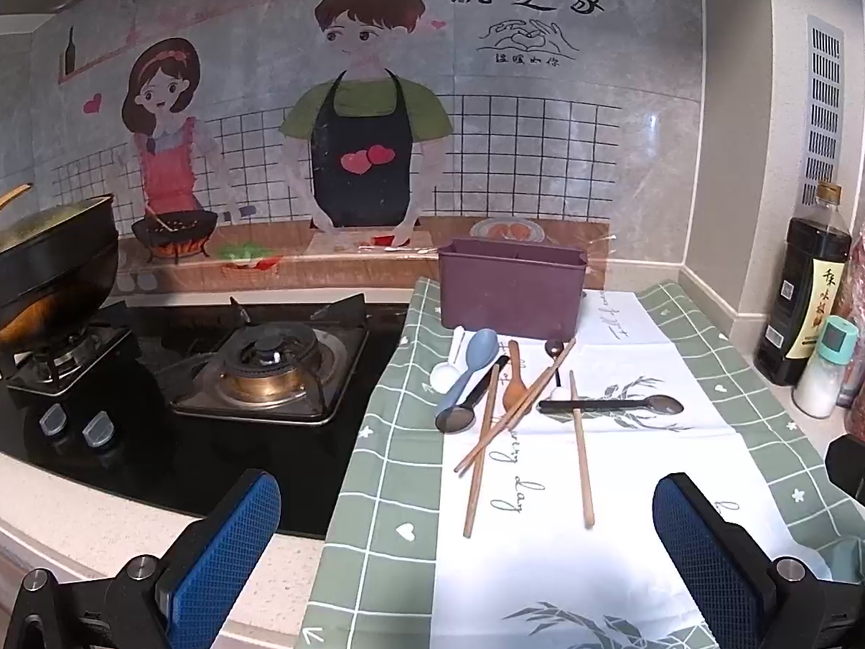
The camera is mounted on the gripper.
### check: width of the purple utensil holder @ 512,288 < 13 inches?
yep

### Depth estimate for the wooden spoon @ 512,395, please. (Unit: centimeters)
around 46 centimeters

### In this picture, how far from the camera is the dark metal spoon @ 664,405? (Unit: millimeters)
around 439 millimeters

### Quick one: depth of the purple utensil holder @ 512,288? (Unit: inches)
around 21 inches

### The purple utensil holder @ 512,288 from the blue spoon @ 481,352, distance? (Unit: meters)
around 0.09 meters

